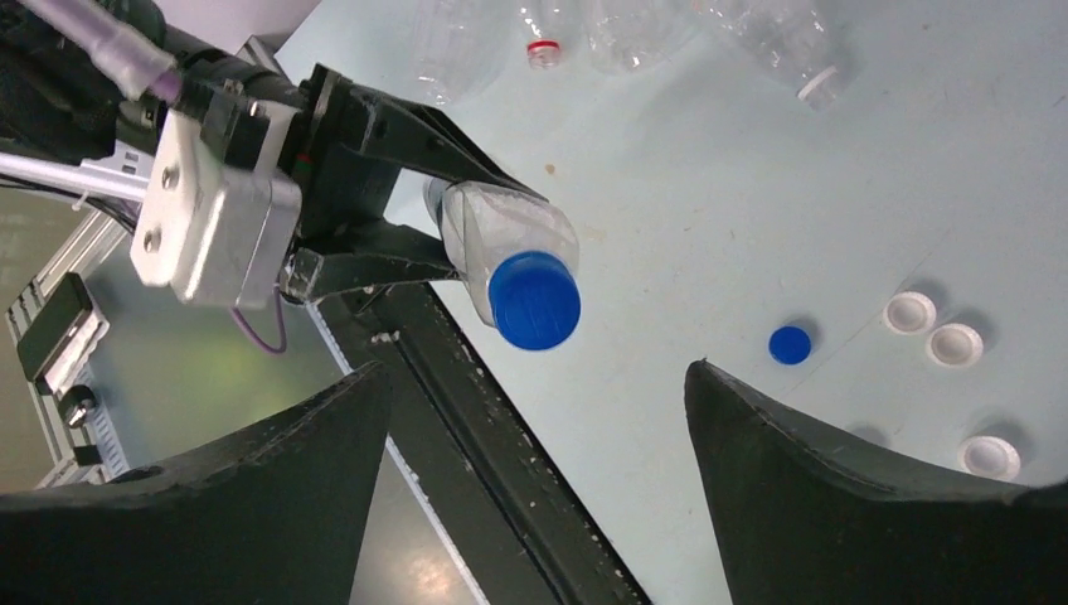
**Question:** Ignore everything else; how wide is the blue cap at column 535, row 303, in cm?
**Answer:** 3.0 cm.

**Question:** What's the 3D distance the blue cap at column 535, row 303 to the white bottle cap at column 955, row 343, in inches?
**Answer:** 14.2 in.

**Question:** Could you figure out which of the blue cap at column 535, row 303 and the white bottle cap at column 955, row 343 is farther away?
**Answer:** The white bottle cap.

